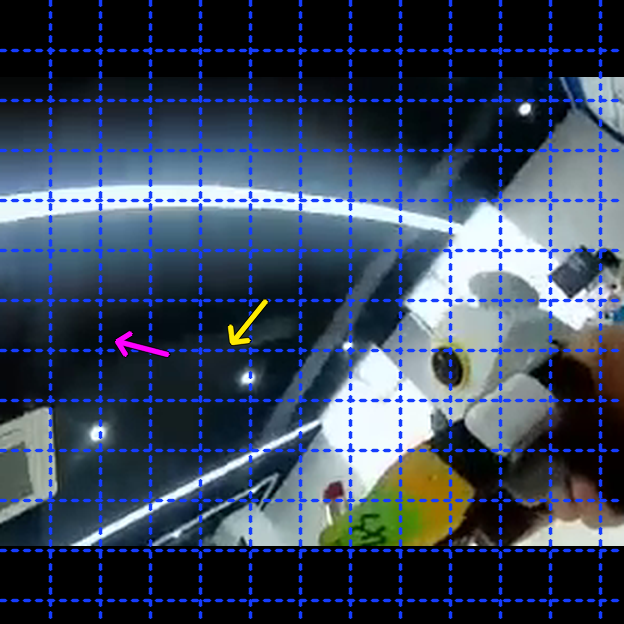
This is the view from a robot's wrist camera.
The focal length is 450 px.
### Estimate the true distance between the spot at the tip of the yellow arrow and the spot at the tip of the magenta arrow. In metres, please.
Looks like 1.07 metres.

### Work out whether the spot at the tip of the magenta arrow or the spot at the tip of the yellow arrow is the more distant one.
That's the spot at the tip of the yellow arrow.

